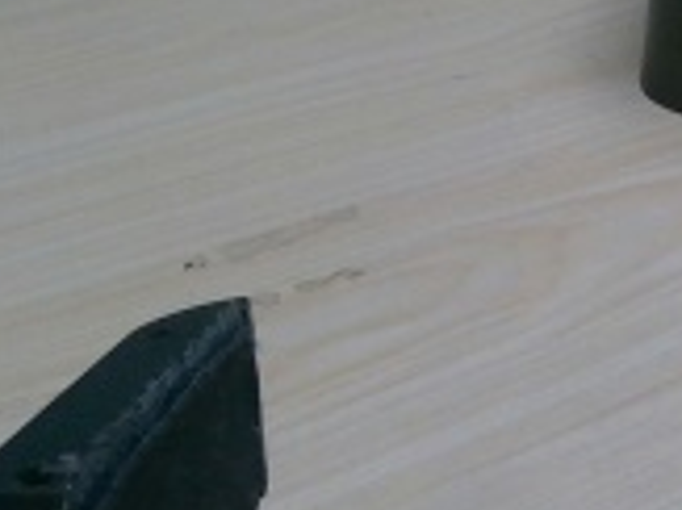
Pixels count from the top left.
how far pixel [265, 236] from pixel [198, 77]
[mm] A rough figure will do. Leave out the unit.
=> 101
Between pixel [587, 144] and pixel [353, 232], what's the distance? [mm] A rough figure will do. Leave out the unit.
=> 80
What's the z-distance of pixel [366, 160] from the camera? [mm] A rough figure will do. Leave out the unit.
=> 294
